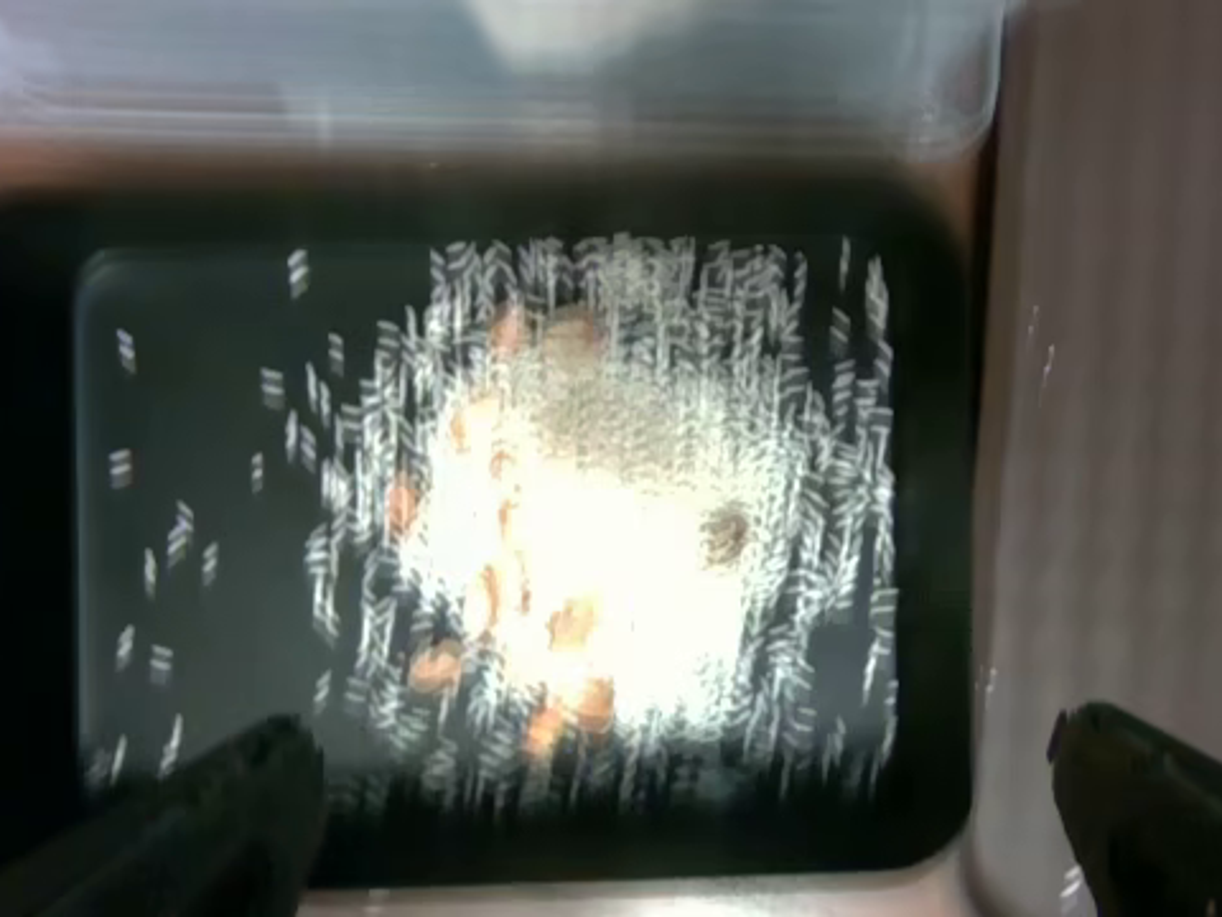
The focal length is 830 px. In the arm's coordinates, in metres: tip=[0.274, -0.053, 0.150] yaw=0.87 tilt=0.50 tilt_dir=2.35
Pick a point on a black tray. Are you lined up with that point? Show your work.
Black tray: at (21, 645)
Going straight down, the gripper lands at: (652, 591)
Offset right in the picture ≈ -0.177 m
Offset up in the picture ≈ -0.015 m
Picture right, in the arm's axes = (cos(yaw), sin(yaw)) = (cos(0.87), sin(0.87)) = (0.645, 0.764)
Picture up, in the arm's axes = (-sin(yaw), cos(yaw)) = (-0.764, 0.645)
Move = offset right * picture right + offset up * picture up = -0.177 * (0.645, 0.764) + (-0.015) * (-0.764, 0.645) = (-0.103, -0.145) m
Target = tip + move = (0.274, -0.053) + (-0.103, -0.145) = (0.171, -0.198) m
Distance to move = sqrt((-0.103)^2 + (-0.145)^2) = 0.178 m
Lined up (within 0.02 m)? 0.178 >= 0.02, so no
